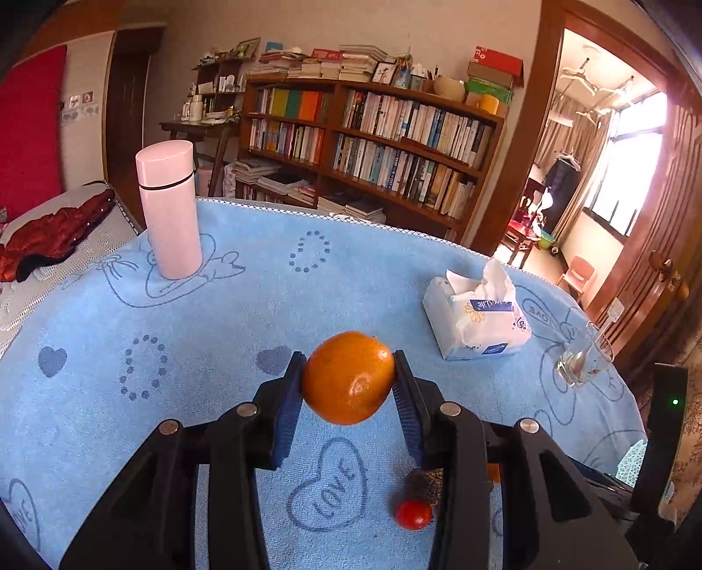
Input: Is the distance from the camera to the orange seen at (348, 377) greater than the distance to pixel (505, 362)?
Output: no
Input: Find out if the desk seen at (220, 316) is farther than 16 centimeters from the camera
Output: yes
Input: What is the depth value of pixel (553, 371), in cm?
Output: 28.7 centimeters
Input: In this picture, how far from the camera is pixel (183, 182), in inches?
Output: 8.6 inches
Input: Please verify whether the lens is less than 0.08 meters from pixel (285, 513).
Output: no
